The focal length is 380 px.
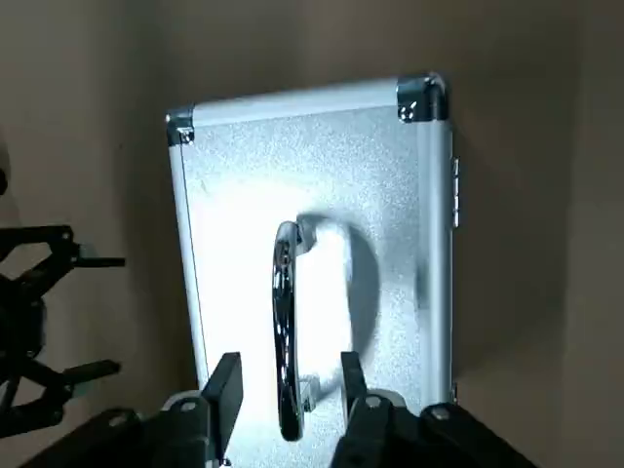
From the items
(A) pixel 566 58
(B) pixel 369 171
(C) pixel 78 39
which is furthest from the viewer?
(C) pixel 78 39

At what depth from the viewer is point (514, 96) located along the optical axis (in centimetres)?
29.3

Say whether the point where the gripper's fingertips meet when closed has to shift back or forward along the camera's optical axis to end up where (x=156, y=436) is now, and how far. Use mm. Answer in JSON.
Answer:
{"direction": "back", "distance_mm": 61}

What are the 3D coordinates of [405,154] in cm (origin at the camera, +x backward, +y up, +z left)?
(-17.6, 3.8, -4.3)

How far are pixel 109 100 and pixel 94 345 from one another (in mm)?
318

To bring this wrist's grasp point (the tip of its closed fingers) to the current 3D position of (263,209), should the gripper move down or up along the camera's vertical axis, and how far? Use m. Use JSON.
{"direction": "up", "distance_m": 0.069}

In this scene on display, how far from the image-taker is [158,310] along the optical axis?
456 millimetres

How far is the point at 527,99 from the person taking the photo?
0.290 metres

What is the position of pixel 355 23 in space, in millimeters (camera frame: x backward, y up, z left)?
(-322, 182, -36)

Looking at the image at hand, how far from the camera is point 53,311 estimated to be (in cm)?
51.6

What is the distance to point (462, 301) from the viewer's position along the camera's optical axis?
33.5cm

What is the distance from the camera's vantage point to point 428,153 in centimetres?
17.3

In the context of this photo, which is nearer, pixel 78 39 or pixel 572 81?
pixel 572 81

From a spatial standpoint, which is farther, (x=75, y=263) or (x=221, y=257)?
(x=75, y=263)

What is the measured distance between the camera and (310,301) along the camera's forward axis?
0.208 metres

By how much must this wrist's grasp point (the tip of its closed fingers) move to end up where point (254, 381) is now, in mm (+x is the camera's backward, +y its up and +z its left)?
(-73, -34, 27)

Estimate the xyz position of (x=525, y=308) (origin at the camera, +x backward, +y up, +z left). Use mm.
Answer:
(-319, -62, -180)

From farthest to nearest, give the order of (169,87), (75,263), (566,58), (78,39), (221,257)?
(78,39), (169,87), (75,263), (566,58), (221,257)

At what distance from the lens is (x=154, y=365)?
474 mm

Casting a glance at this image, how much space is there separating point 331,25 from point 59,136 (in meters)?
0.353

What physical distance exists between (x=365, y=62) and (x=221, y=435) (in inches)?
12.02

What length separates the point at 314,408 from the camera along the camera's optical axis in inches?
8.68

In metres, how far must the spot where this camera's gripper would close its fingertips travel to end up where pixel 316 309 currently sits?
0.055

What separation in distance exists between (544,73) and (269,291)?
0.262 m

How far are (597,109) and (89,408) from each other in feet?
2.218

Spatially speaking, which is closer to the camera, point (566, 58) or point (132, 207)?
point (566, 58)

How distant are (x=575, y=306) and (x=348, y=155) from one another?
25.2cm
